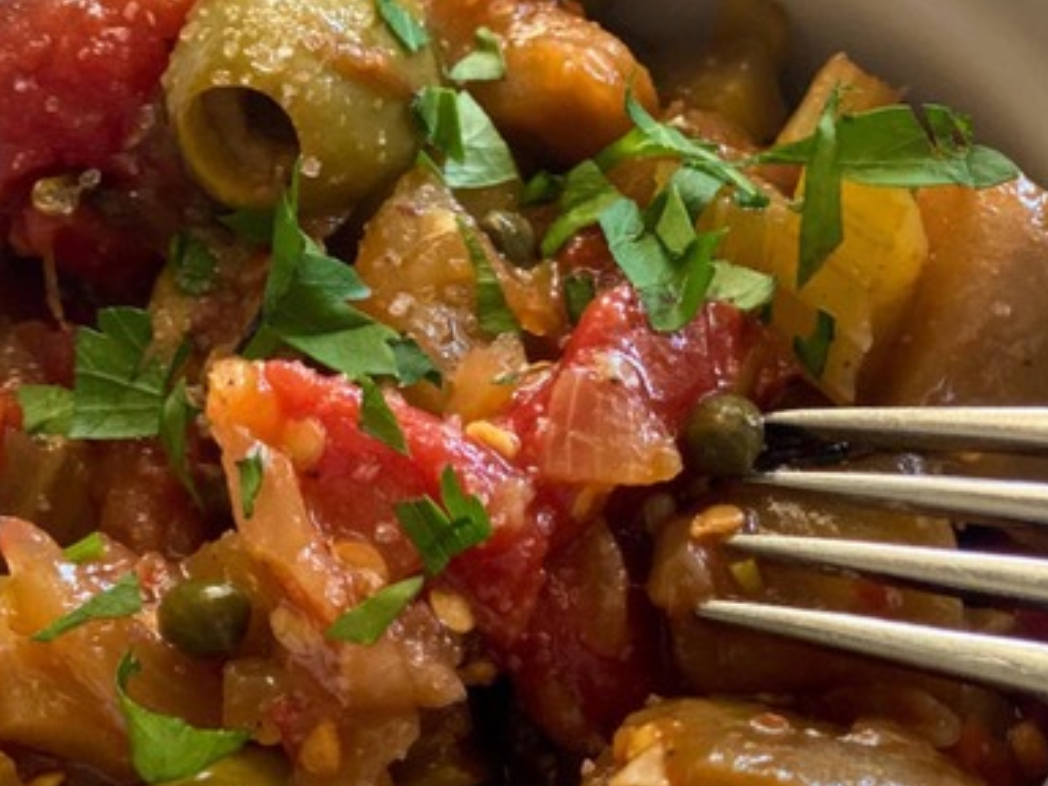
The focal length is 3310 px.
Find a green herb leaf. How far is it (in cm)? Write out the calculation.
Position in the image: (904, 148)
Edges: (762, 154), (1013, 162)
Size in the image = sqrt((1013 - 762)**2 + (162 - 154)**2) = 251 px
True size ~ 1.8 cm
Depth = focal length * true size / size in the image = 3310 * 1.8 / 251 = 23.7 cm
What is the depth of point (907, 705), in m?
0.220
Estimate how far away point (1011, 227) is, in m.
0.232
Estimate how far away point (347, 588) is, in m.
0.218
